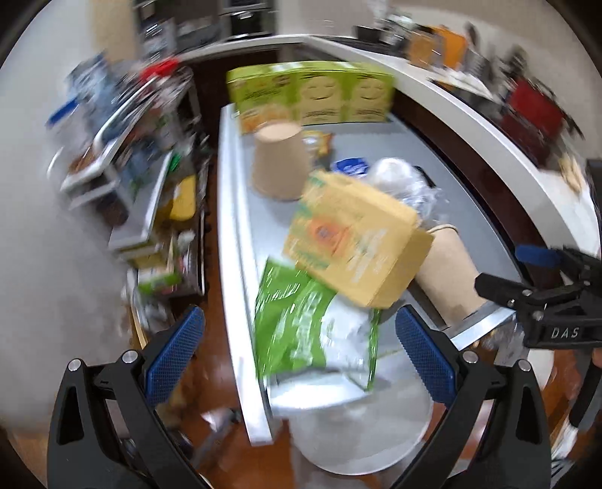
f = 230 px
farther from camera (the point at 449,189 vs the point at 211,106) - The point at 211,106.
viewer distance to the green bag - 0.183 metres.
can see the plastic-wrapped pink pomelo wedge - 0.
